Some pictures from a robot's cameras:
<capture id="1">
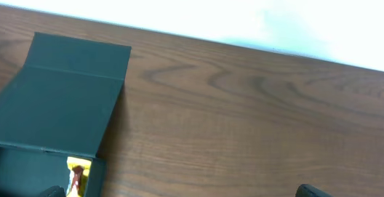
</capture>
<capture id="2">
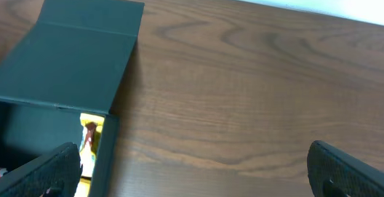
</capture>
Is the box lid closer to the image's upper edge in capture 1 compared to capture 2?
no

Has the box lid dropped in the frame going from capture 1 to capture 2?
no

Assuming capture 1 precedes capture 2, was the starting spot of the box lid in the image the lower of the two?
yes

